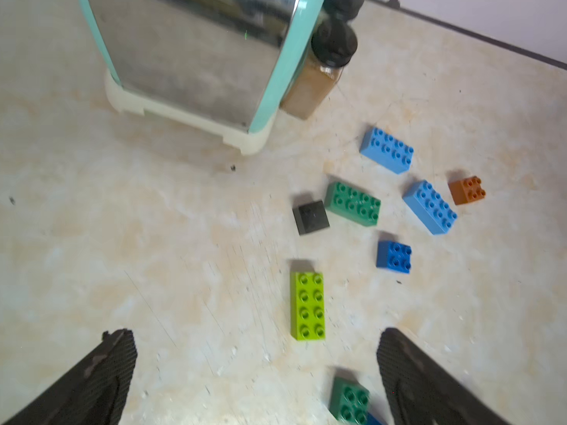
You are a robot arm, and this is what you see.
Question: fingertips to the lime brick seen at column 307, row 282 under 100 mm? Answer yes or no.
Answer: no

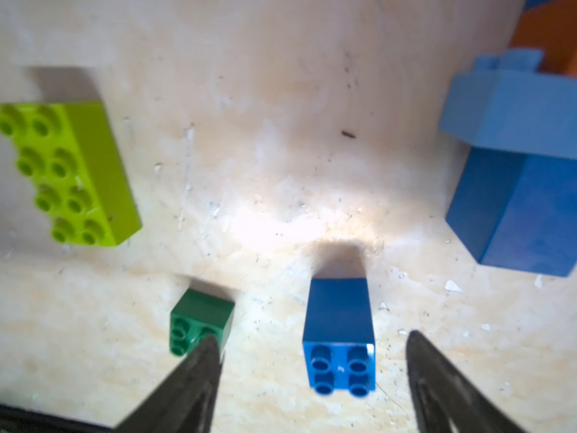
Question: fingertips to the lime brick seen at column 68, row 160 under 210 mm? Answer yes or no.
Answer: yes

